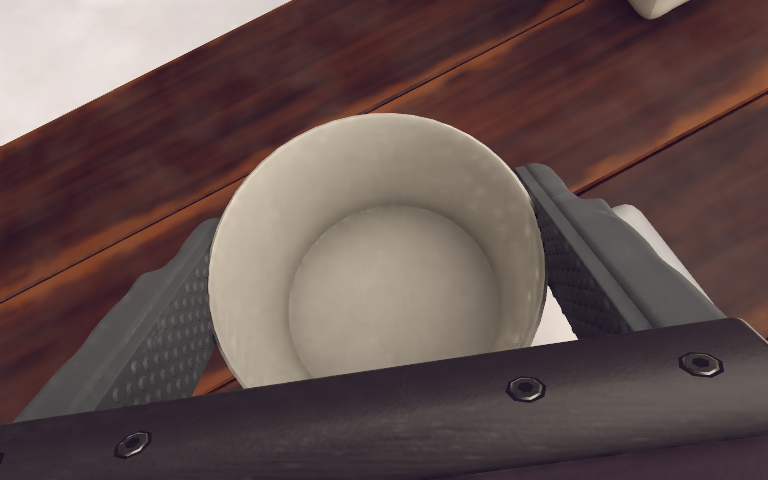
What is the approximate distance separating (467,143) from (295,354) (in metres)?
0.094

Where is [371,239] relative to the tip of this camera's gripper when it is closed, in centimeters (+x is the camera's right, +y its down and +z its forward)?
(-0.2, 0.5, 2.2)

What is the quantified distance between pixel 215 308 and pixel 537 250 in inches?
3.58

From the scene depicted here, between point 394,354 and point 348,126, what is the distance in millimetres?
79

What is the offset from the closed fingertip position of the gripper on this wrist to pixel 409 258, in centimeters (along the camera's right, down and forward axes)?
(1.2, 1.2, 1.8)

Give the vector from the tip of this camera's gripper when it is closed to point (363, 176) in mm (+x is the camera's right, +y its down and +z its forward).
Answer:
(-4, -17, 9)

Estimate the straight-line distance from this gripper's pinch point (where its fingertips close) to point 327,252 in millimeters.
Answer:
31

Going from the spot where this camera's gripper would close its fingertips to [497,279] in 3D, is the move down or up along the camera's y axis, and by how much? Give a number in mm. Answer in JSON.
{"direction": "down", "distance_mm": 19}

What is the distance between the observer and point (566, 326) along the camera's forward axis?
0.838ft

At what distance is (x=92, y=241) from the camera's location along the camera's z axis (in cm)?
41.2

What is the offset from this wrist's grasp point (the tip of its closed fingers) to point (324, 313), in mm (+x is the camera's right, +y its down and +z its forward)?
(-19, 32, 15)

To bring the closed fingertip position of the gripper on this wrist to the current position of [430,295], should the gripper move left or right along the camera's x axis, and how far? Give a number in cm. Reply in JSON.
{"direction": "right", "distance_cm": 2.0}

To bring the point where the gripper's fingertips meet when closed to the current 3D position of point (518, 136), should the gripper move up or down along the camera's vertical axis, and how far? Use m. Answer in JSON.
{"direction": "up", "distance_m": 0.069}

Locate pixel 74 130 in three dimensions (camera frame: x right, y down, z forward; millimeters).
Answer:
(-253, -89, 451)

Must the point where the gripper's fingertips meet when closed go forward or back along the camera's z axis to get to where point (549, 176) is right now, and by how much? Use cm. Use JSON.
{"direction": "back", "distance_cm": 2.4}

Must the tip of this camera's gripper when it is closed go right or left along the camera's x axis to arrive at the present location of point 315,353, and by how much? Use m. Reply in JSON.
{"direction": "left", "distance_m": 0.021}

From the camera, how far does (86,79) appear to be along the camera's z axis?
5.437 feet

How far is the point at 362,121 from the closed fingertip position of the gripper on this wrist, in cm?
3.5

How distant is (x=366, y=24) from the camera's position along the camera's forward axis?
449 mm

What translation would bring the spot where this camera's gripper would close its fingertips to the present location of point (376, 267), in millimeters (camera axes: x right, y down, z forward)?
(0, 15, 18)
